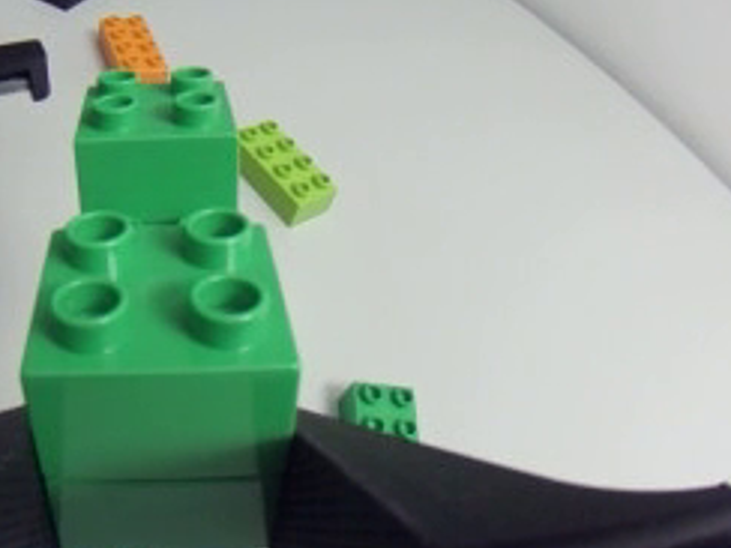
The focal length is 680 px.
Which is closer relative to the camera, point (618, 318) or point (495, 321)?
point (495, 321)

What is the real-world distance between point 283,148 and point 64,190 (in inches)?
4.99

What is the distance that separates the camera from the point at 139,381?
0.070 metres

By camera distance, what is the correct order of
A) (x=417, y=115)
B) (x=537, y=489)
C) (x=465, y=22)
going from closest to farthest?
(x=537, y=489), (x=417, y=115), (x=465, y=22)

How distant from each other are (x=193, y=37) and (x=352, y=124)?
0.433 feet

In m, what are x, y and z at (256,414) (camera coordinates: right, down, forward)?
(-0.012, 0.016, 0.077)

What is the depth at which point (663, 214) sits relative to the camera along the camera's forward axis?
56.1 centimetres

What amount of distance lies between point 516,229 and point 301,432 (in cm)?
39.8

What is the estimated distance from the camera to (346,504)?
0.065 m

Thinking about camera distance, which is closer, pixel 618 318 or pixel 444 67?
pixel 618 318

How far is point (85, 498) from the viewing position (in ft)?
0.259

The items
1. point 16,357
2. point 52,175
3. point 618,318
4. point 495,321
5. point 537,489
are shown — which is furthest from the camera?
point 618,318

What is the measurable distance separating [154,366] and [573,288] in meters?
0.410

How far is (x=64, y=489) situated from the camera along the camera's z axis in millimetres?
78

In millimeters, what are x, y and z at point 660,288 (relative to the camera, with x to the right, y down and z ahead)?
(230, 14, 491)

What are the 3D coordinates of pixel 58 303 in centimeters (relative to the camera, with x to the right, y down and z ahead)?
(-3.5, 0.4, 7.2)

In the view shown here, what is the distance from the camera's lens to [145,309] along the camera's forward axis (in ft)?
0.258

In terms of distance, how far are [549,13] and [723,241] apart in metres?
0.326

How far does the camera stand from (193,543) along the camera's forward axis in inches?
3.51

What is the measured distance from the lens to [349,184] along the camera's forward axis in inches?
16.60

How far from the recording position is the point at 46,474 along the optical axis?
2.99 inches

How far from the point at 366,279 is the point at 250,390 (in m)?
0.303
